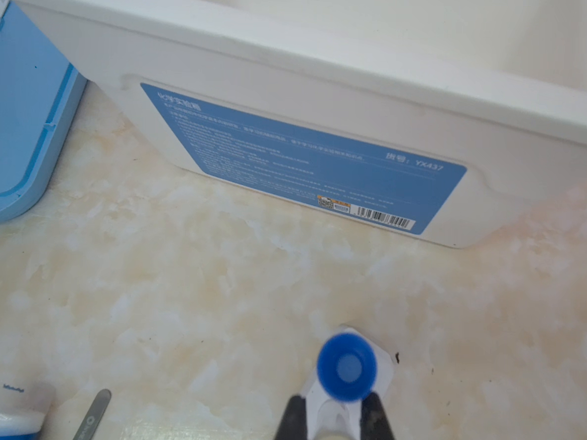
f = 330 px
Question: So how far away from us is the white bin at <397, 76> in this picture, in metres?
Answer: That's 0.11 m.

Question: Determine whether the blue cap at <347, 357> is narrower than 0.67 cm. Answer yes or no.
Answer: No.

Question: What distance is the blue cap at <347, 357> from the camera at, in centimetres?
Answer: It's roughly 9 cm from the lens.

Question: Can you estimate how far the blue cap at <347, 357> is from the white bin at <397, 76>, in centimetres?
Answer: It's about 9 cm.

